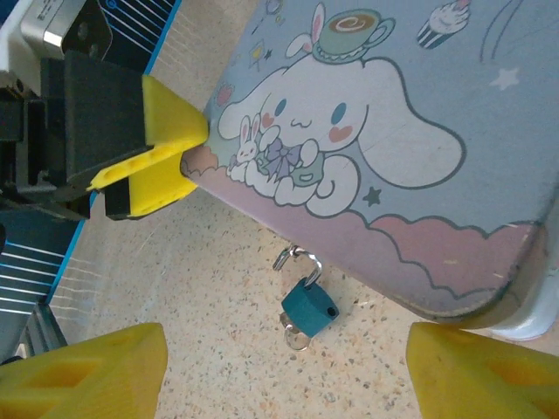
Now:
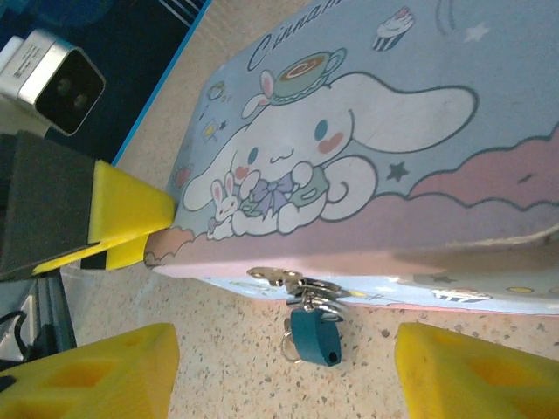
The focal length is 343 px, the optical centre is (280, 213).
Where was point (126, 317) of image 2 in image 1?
hidden
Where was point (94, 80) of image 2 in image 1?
moved
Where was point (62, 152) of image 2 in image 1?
moved
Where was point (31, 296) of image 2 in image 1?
[22, 344]
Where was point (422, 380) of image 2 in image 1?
on the gripper
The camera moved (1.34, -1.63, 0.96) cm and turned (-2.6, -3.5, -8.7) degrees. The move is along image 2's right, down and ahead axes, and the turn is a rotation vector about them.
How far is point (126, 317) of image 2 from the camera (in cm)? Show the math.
Same point in image 1: hidden, so can't triangulate
Depth ≈ 31.9 cm
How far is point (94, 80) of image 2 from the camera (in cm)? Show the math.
Same point in image 1: it moved, so can't triangulate
Depth ≈ 20.5 cm
